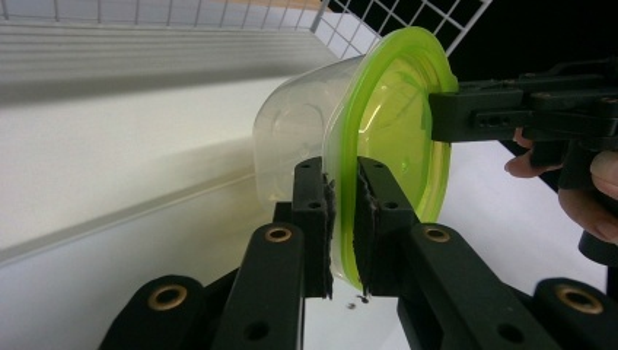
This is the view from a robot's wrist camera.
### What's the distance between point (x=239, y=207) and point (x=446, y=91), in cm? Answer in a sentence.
Measured point to point, point (x=239, y=207) and point (x=446, y=91) are 13.6cm apart.

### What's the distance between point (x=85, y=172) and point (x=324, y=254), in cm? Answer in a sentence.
Measured point to point, point (x=85, y=172) and point (x=324, y=254) are 14.1cm apart.

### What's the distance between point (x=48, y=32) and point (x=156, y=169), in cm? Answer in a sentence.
Measured point to point, point (x=48, y=32) and point (x=156, y=169) are 12.7cm apart.

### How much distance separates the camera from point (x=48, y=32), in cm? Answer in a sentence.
Point (x=48, y=32) has a depth from the camera of 20.5cm.

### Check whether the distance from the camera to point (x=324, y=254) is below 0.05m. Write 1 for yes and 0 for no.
0

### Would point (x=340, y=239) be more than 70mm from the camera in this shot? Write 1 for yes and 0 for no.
1

